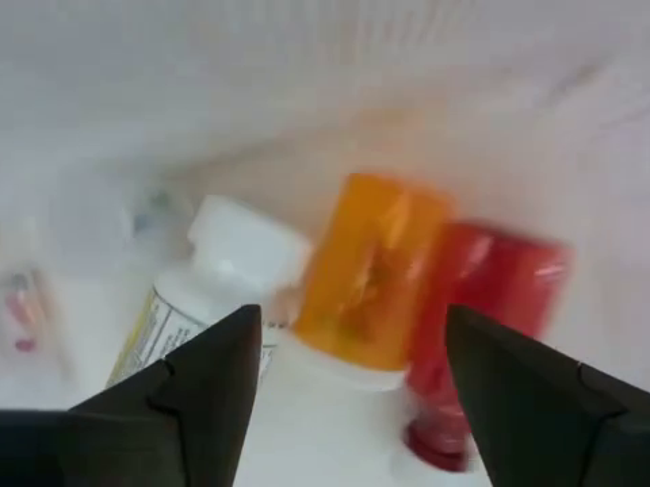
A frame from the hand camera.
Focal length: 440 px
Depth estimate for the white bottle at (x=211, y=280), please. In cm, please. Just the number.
15.0
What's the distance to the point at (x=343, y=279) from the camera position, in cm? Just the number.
16.0
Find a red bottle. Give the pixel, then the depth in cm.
(x=488, y=275), 15.7 cm
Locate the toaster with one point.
no toaster in view
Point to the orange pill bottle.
(x=370, y=271)
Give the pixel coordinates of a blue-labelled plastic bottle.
no blue-labelled plastic bottle visible
